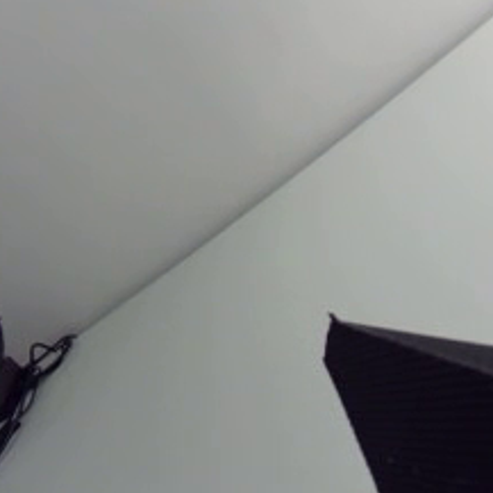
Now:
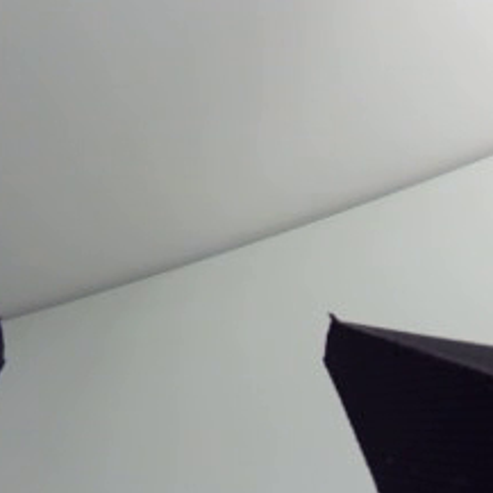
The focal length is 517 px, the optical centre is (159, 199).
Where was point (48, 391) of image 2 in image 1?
[157, 376]
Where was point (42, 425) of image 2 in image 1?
[160, 411]
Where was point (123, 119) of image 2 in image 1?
[141, 93]
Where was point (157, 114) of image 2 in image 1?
[172, 77]
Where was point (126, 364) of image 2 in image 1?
[220, 326]
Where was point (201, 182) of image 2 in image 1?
[235, 127]
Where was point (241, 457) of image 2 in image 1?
hidden
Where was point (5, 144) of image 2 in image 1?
[40, 157]
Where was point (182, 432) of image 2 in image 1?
[289, 378]
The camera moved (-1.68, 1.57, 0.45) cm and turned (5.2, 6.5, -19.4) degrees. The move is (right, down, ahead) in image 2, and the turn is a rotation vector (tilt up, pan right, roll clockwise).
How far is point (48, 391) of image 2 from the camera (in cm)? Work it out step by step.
Same point in image 1: (157, 376)
Lens distortion: too large to triangulate
Depth by eye ≈ 52.4 cm
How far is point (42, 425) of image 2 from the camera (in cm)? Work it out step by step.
Same point in image 1: (160, 411)
Lens distortion: too large to triangulate
Depth by eye ≈ 45.7 cm
